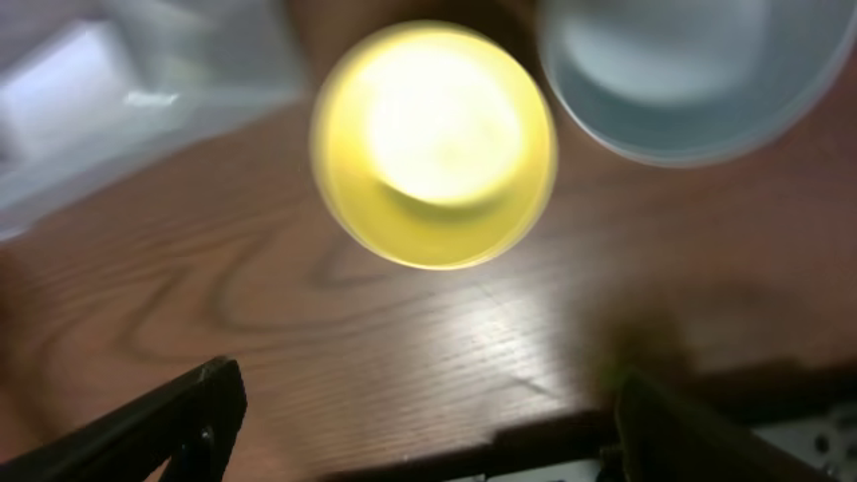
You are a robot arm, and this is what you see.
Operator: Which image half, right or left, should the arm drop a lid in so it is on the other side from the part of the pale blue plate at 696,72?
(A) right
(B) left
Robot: B
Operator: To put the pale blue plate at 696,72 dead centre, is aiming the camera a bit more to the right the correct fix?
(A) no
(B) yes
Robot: B
